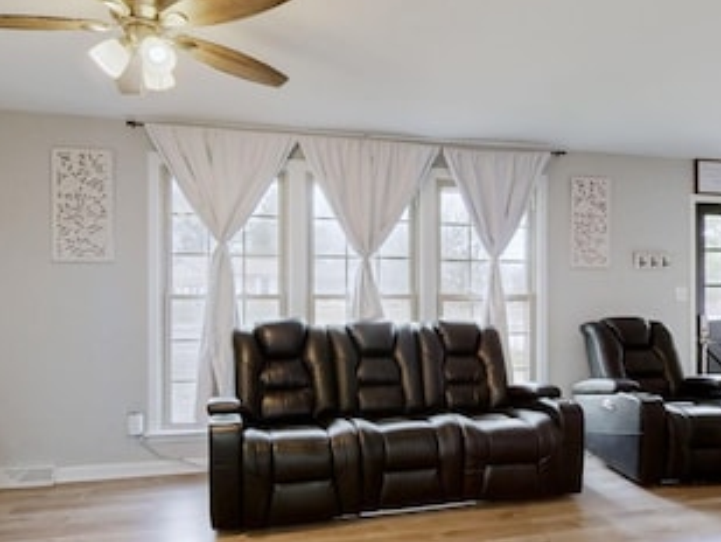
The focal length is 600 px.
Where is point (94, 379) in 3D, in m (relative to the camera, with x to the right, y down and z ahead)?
(-1.80, 0.74, 4.03)

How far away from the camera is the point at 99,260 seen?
406cm

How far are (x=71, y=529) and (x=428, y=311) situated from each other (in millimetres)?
2772

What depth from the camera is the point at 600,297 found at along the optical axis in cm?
502

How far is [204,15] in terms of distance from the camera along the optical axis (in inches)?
85.0

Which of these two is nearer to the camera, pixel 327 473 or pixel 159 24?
pixel 159 24

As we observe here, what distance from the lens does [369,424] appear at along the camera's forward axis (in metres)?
3.40

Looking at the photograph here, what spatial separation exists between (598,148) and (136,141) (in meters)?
3.58

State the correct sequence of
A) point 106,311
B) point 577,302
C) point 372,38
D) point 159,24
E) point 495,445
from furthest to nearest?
1. point 577,302
2. point 106,311
3. point 495,445
4. point 372,38
5. point 159,24

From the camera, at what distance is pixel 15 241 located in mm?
3954

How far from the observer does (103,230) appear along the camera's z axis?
4070 millimetres

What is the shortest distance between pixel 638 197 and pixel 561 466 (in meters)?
2.71

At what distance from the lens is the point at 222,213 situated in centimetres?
417

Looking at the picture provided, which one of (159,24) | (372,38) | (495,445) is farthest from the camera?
(495,445)

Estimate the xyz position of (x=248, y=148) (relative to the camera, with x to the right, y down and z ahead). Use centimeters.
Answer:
(-78, -85, 424)

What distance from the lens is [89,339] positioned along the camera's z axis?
13.3 ft

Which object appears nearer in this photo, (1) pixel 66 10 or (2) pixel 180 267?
(1) pixel 66 10

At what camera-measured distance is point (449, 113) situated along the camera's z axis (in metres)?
4.00

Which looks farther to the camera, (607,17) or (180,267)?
(180,267)

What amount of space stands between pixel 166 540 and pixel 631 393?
3.01m

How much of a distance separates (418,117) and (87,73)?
204 cm

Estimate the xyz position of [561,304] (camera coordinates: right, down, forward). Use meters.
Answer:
(1.66, 0.29, 4.92)

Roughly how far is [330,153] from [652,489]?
10.2 feet
